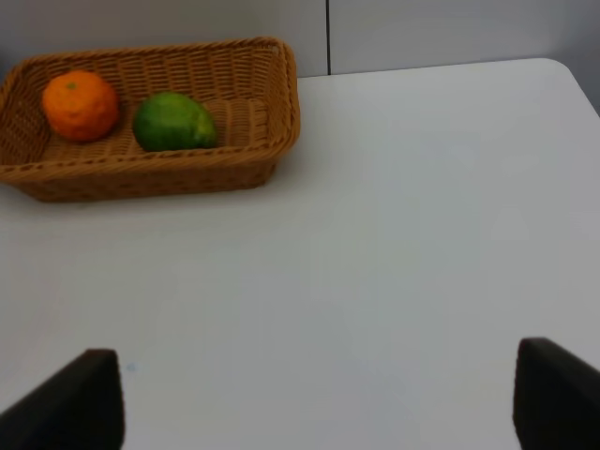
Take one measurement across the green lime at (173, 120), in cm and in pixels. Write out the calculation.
Real span ≈ 7.7 cm
Edges: (133, 123), (212, 118)
Span in pixels = √((212 - 133)² + (123 - 118)²) = 79 px
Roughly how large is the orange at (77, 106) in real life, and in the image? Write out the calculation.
Real span ≈ 7.2 cm
Edges: (48, 119), (114, 92)
Span in pixels = √((114 - 48)² + (119 - 92)²) = 71 px
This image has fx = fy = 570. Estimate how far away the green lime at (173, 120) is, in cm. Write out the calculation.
Depth = focal length · real span / span in pixels = 570 · 7.7 / 79 = 55.6 cm
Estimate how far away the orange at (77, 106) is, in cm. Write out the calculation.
Depth = focal length · real span / span in pixels = 570 · 7.2 / 71 = 57.8 cm
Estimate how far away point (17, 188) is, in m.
0.534
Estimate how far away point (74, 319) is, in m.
0.469
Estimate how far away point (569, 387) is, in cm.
9.6
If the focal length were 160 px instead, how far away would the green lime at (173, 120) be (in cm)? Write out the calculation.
Depth = focal length · real span / span in pixels = 160 · 7.7 / 79 = 15.6 cm
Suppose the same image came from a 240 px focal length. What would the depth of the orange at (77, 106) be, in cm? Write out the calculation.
Depth = focal length · real span / span in pixels = 240 · 7.2 / 71 = 24.3 cm
